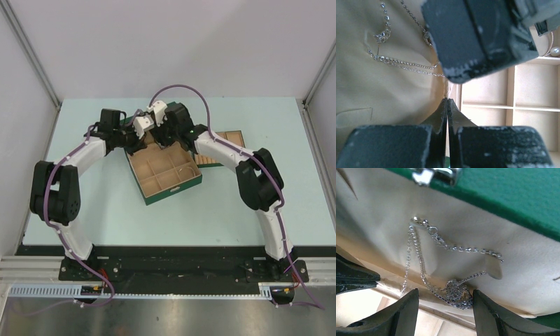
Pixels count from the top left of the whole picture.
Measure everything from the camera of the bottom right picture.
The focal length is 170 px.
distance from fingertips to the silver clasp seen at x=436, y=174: 4.3 inches
